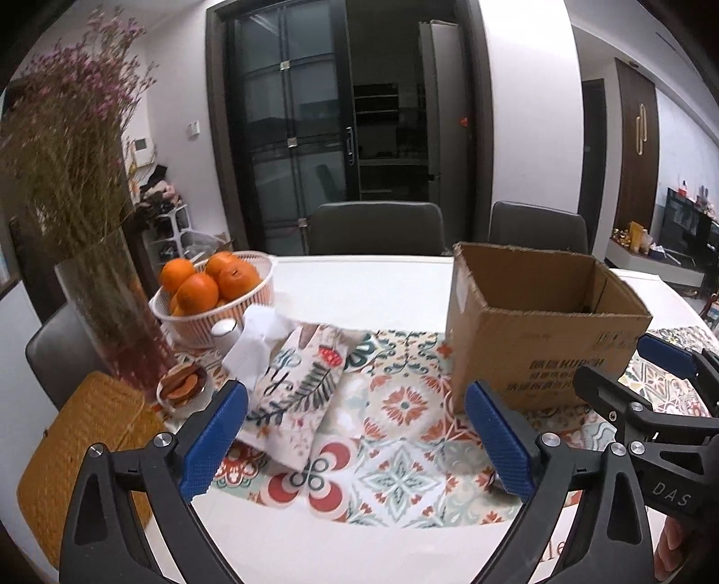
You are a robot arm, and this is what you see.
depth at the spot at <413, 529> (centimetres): 18.6
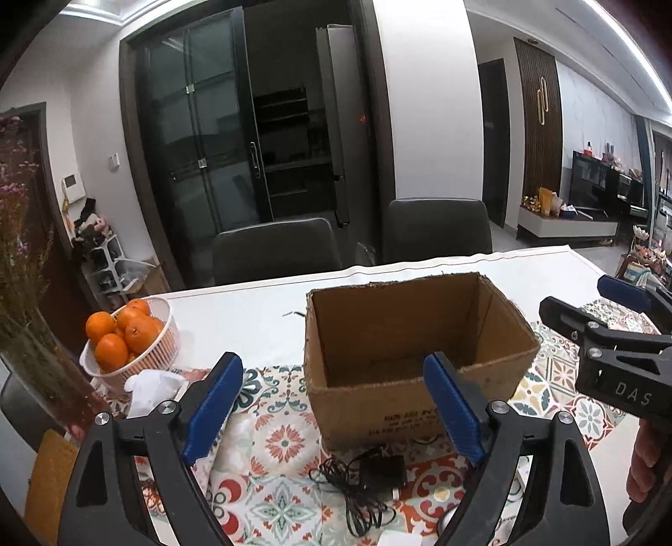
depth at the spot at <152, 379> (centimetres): 25.7
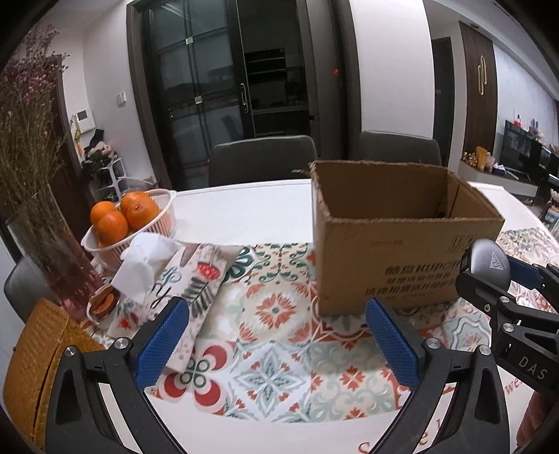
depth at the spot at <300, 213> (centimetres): 46.3
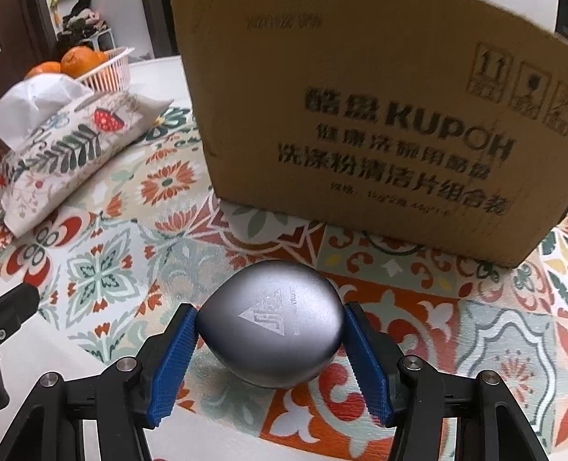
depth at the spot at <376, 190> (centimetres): 14.8
